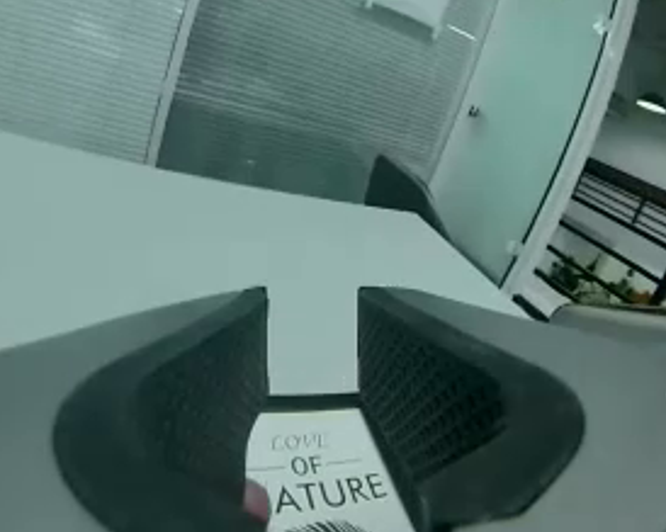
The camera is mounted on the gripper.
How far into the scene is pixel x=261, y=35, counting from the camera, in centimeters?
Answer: 98.6 cm.
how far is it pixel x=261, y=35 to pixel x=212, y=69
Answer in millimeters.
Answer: 198 mm.
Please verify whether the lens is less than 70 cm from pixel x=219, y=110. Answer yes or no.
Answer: No.
